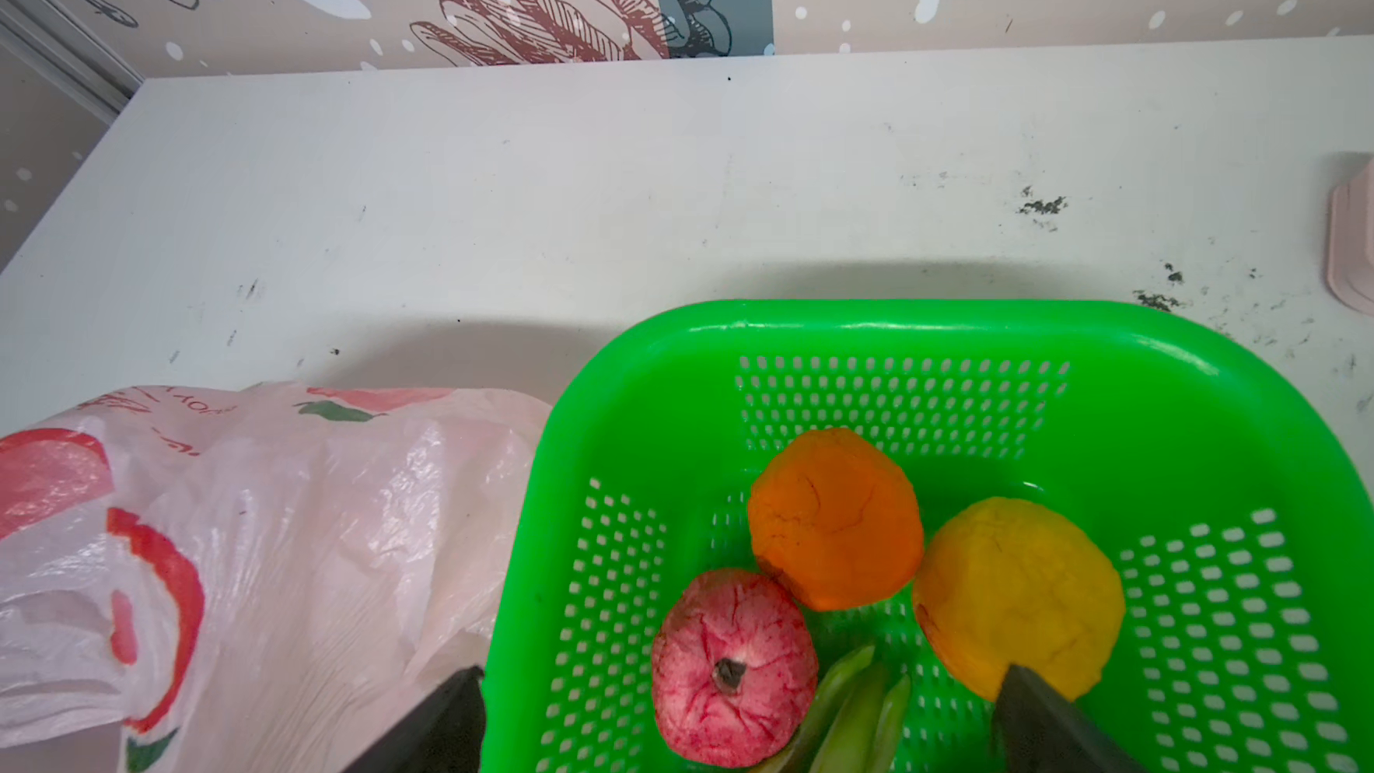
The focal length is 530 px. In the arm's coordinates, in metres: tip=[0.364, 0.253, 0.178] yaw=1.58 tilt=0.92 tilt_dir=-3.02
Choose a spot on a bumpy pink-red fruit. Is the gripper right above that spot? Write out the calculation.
Bumpy pink-red fruit: at (732, 669)
Spot straight below the gripper: (780, 679)
Gap right in the image: about -0.017 m
Gap up in the image: about 0.003 m
Image right, in the arm's axes = (cos(yaw), sin(yaw)) = (cos(1.58), sin(1.58)) = (-0.009, 1.000)
Image up, in the arm's axes = (-sin(yaw), cos(yaw)) = (-1.000, -0.009)
Move = gap right * image right + gap up * image up = -0.017 * (-0.009, 1.000) + 0.003 * (-1.000, -0.009) = (-0.003, -0.017) m
New position = tip + move = (0.364, 0.253) + (-0.003, -0.017) = (0.361, 0.236) m
Length of the move = sqrt((-0.003)^2 + (-0.017)^2) = 0.017 m
Lined up (within 0.02 m)? 0.017 < 0.02, so yes
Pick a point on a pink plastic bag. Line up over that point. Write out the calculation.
Pink plastic bag: at (282, 552)
Spot straight below the gripper: (780, 679)
Gap right in the image: about -0.136 m
Gap up in the image: about 0.033 m
Image right, in the arm's axes = (cos(yaw), sin(yaw)) = (cos(1.58), sin(1.58)) = (-0.009, 1.000)
Image up, in the arm's axes = (-sin(yaw), cos(yaw)) = (-1.000, -0.009)
Move = gap right * image right + gap up * image up = -0.136 * (-0.009, 1.000) + 0.033 * (-1.000, -0.009) = (-0.032, -0.136) m
New position = tip + move = (0.364, 0.253) + (-0.032, -0.136) = (0.332, 0.117) m
Length of the move = sqrt((-0.032)^2 + (-0.136)^2) = 0.140 m
Lined up to begin with (within 0.02 m)? 0.140 >= 0.02, so no
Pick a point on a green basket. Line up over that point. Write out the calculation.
Green basket: at (889, 324)
Spot straight below the gripper: (780, 679)
Gap right in the image: about 0.048 m
Gap up in the image: about 0.113 m
Image right, in the arm's axes = (cos(yaw), sin(yaw)) = (cos(1.58), sin(1.58)) = (-0.009, 1.000)
Image up, in the arm's axes = (-sin(yaw), cos(yaw)) = (-1.000, -0.009)
Move = gap right * image right + gap up * image up = 0.048 * (-0.009, 1.000) + 0.113 * (-1.000, -0.009) = (-0.113, 0.047) m
New position = tip + move = (0.364, 0.253) + (-0.113, 0.047) = (0.251, 0.300) m
Length of the move = sqrt((-0.113)^2 + 0.047^2) = 0.122 m
Lined up to begin with (within 0.02 m)? 0.122 >= 0.02, so no
